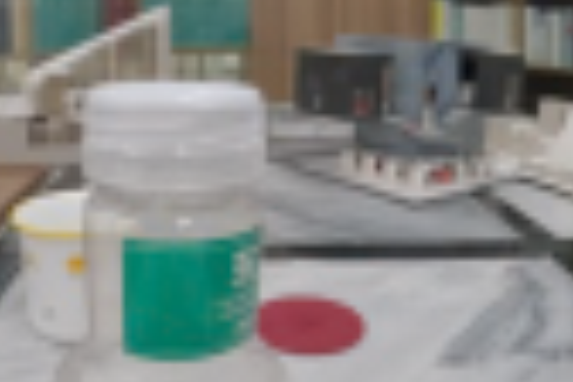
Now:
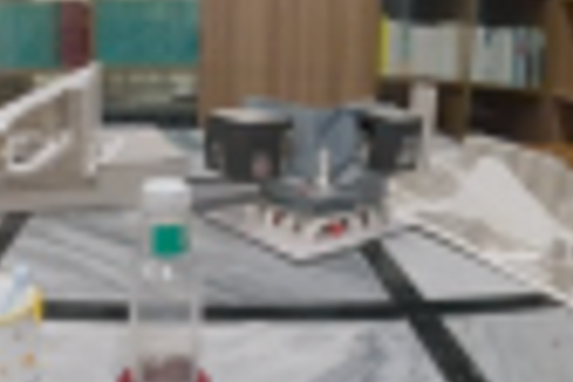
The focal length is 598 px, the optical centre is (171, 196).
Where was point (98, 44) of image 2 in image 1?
hidden
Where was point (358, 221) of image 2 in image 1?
[463, 169]
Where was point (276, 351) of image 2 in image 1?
[426, 286]
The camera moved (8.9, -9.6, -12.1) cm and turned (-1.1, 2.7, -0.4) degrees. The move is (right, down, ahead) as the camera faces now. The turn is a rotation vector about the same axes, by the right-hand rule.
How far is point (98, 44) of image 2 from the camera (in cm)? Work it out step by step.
Match in image 1: hidden, so can't triangulate
Estimated depth ≈ 244.5 cm
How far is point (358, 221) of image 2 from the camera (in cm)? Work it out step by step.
Match in image 1: (463, 169)
Lens distortion: too large to triangulate
Estimated depth ≈ 95.0 cm
